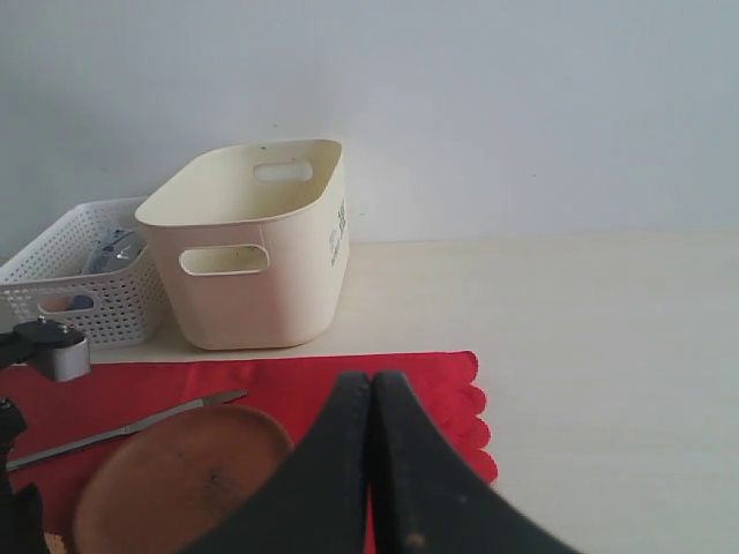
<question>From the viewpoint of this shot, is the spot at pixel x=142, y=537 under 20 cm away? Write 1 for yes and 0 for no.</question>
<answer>0</answer>
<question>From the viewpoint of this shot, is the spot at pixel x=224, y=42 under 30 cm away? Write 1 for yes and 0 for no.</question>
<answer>0</answer>
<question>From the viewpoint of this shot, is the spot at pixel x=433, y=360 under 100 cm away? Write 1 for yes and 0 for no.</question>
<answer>1</answer>
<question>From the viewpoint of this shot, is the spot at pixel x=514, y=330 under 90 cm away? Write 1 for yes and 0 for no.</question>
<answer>1</answer>
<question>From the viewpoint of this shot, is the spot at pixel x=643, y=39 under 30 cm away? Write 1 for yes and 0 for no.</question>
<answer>0</answer>
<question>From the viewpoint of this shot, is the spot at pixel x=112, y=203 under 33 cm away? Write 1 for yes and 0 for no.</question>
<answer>0</answer>
